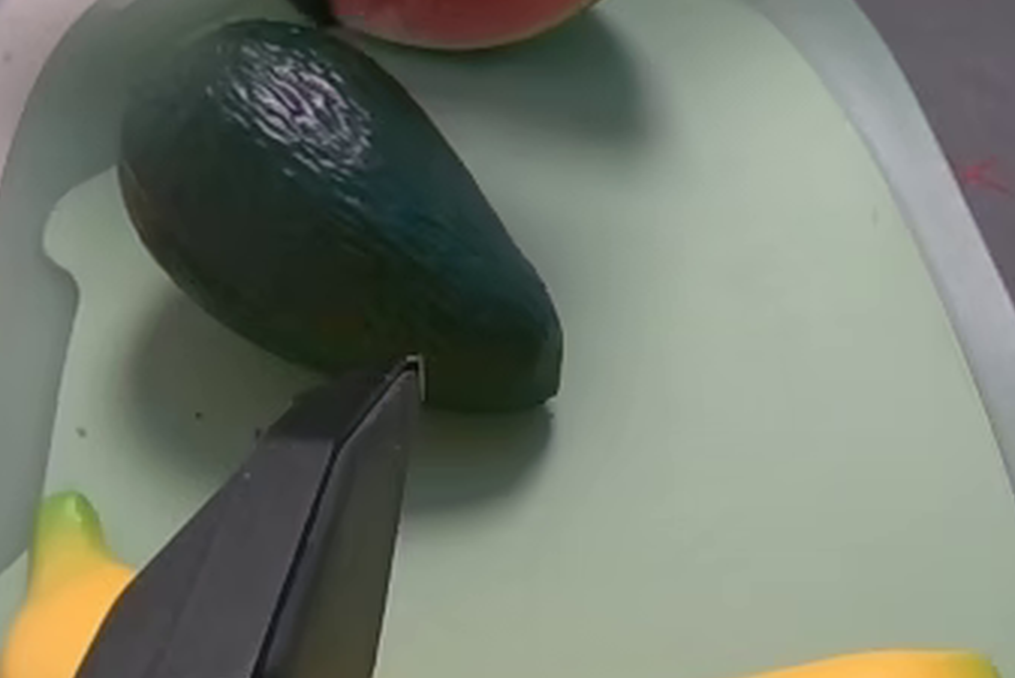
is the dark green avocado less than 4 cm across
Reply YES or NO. NO.
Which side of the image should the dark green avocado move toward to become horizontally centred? Right.
